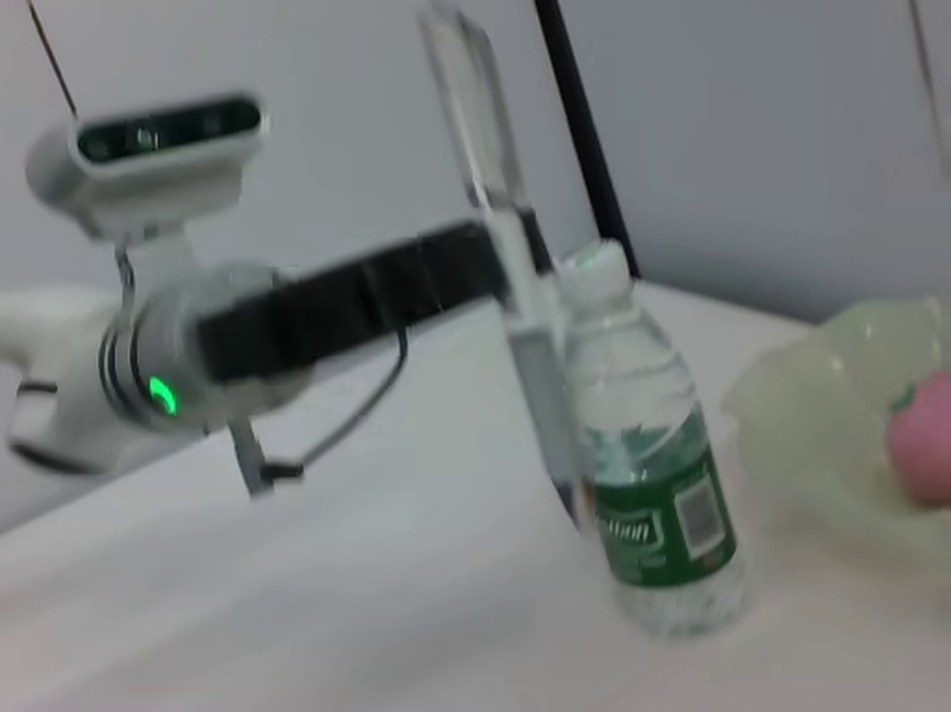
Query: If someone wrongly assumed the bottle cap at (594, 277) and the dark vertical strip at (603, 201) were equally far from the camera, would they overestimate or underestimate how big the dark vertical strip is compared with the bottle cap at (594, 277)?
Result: underestimate
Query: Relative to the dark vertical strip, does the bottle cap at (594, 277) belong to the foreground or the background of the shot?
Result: the foreground
